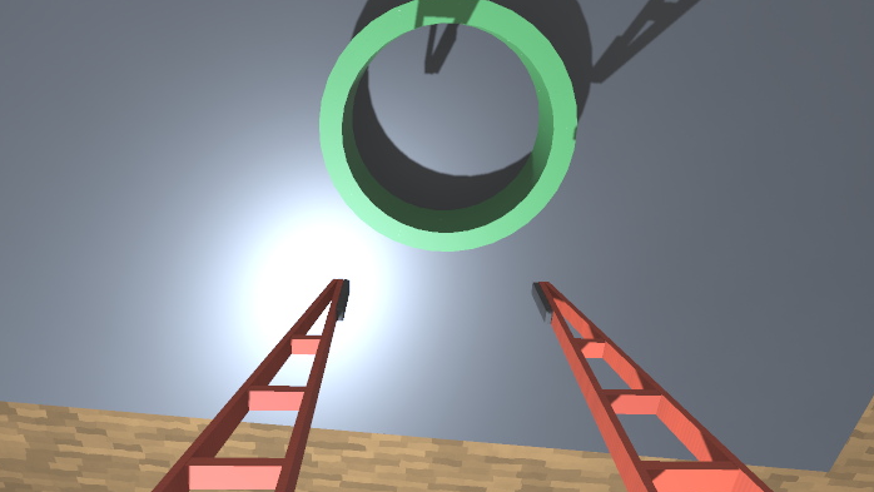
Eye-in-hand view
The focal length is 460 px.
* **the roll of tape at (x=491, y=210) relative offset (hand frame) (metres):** 0.024 right, 0.001 up and 0.058 forward
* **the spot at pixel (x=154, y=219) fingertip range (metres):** 0.147
